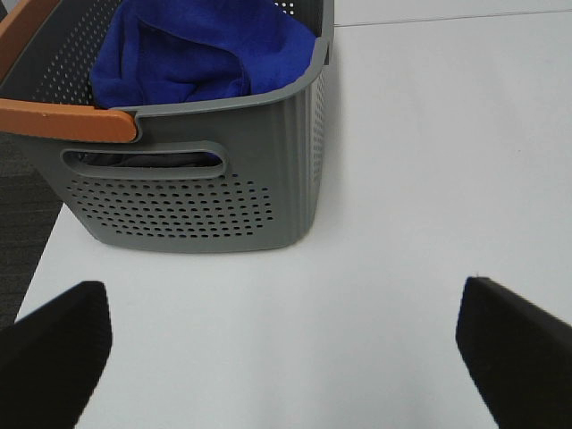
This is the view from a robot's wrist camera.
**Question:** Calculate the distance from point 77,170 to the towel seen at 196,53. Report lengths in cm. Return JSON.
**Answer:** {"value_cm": 18.9}

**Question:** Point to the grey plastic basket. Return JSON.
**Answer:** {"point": [196, 205]}

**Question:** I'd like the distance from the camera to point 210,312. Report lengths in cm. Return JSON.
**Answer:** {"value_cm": 38.8}

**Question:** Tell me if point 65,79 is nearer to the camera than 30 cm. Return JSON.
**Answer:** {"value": false}

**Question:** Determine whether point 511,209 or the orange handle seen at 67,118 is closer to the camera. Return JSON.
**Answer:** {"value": "orange handle seen at 67,118"}

